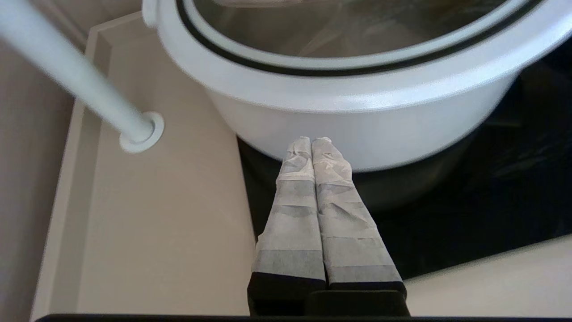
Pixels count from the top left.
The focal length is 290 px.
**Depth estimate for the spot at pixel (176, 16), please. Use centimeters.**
23.7 cm.

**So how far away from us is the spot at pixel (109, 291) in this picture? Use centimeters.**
26.6 cm.

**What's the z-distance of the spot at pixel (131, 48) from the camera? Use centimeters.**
43.6 cm.

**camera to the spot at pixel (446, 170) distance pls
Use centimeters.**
25.7 cm.

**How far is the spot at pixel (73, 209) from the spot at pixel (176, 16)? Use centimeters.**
21.6 cm.

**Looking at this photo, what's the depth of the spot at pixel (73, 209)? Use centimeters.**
29.2 cm.

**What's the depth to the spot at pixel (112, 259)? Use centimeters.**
28.1 cm.

